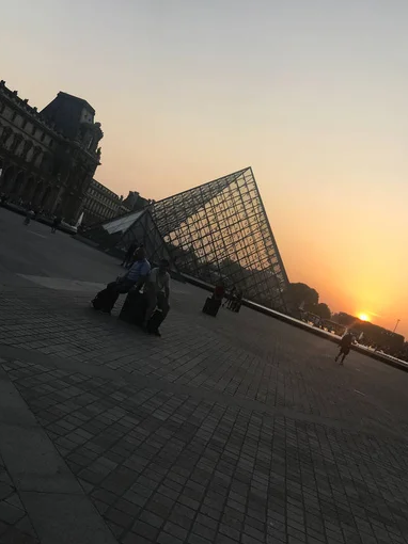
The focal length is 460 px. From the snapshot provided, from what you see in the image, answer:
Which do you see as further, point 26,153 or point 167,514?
point 26,153

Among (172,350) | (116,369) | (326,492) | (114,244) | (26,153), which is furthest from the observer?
(26,153)

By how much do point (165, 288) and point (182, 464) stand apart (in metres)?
6.18

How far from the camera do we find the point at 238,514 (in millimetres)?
3560

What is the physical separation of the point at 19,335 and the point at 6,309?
1.17 m

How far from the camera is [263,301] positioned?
47.8 metres

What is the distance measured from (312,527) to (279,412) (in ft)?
11.1

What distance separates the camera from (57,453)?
11.0 ft

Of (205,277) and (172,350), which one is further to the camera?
(205,277)

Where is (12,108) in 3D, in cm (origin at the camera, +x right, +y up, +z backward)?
(-2504, 2138, -6033)

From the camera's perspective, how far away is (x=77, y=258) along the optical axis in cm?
2054

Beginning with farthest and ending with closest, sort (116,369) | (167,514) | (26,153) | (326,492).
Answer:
(26,153)
(116,369)
(326,492)
(167,514)

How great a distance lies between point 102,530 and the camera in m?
2.68

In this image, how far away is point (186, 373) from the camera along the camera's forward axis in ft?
24.1

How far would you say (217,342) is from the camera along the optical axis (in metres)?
12.1

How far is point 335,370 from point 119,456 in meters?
14.4

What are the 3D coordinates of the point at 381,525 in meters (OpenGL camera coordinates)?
(1.73, -2.47, -4.42)

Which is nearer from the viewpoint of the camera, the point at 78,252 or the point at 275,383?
the point at 275,383

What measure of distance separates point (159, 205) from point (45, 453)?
45275 mm

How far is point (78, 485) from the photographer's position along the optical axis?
305 cm

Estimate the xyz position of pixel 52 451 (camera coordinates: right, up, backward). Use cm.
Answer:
(-113, -134, -337)

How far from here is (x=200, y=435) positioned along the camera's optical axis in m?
4.86

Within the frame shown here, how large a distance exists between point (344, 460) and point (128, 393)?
9.95 feet
